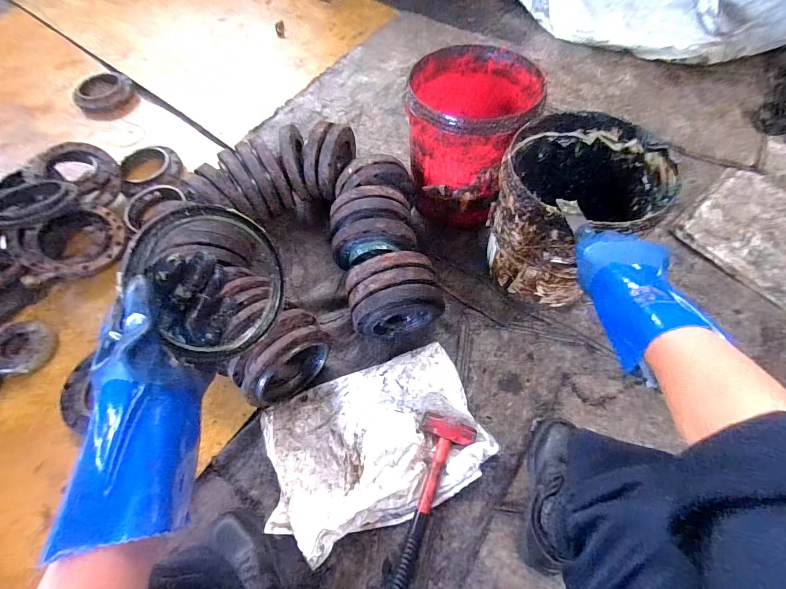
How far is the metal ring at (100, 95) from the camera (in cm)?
123.9
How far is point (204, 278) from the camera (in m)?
0.366
